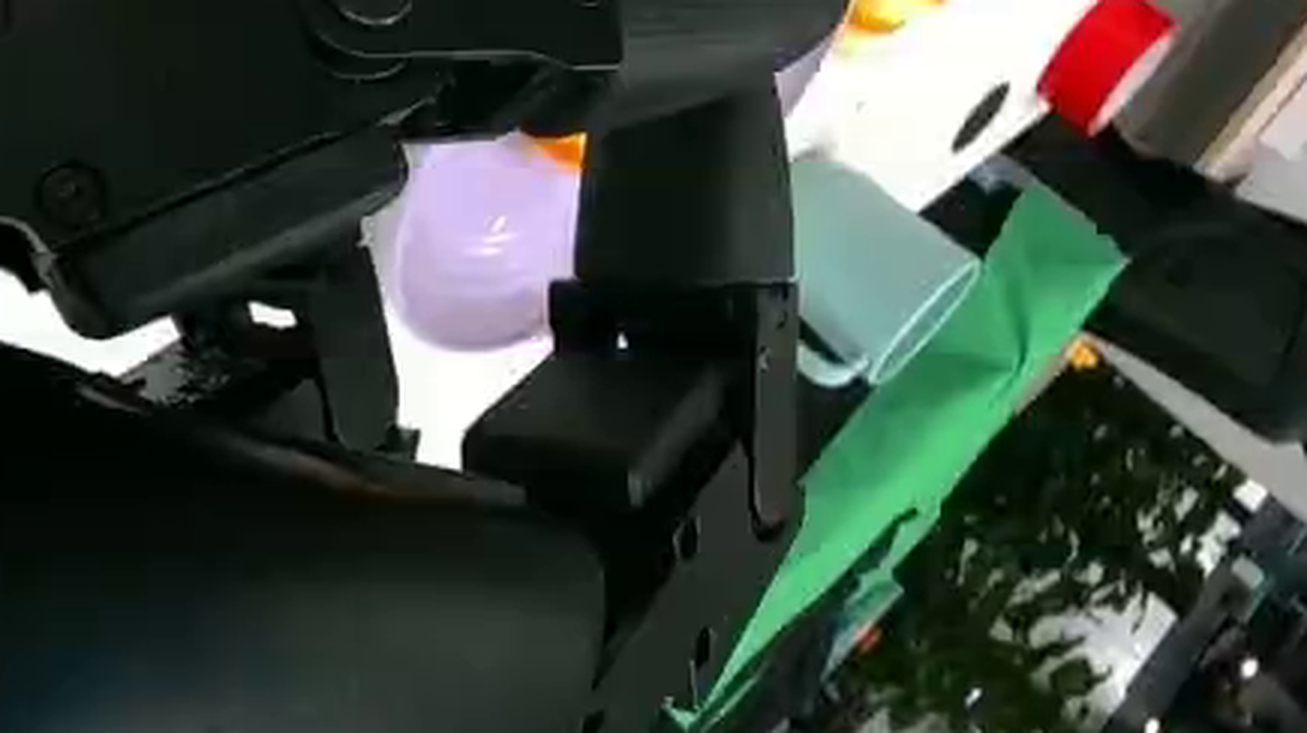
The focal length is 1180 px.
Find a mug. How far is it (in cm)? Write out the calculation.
Location: (878, 271)
Opposite edges: (883, 193), (891, 376)
Size in the image = sqrt((891 - 883)^2 + (376 - 193)^2) = 183 px
Actual size ≈ 9.1 cm
Distance from the camera = focal length * actual size / size in the image = 1180 * 9.1 / 183 = 58.7 cm
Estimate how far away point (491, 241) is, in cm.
37.1
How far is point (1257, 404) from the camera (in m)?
1.459
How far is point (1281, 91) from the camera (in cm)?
212.9
